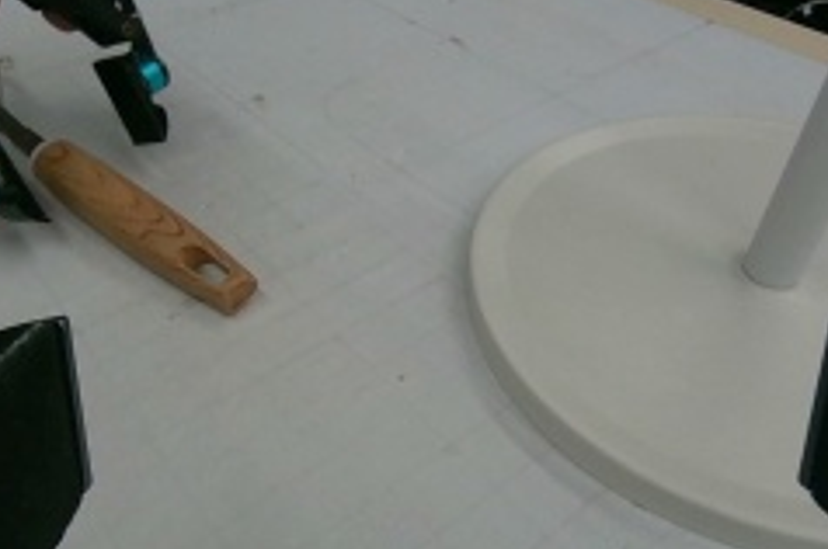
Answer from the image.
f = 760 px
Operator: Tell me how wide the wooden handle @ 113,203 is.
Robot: It measures about 21 mm.
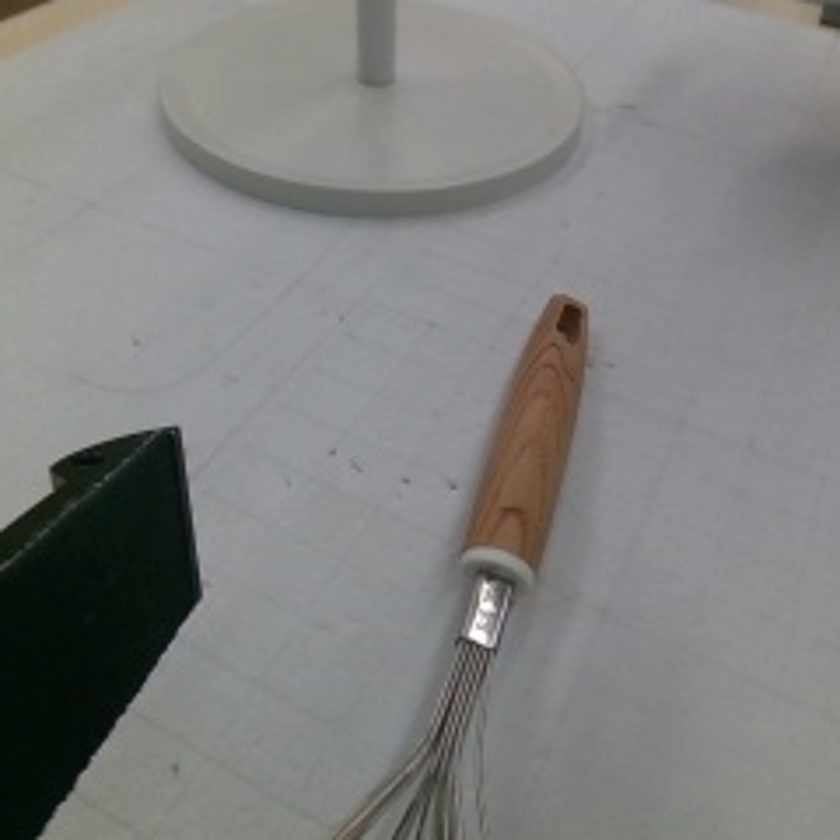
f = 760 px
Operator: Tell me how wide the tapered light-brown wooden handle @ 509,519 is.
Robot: It measures about 22 mm.
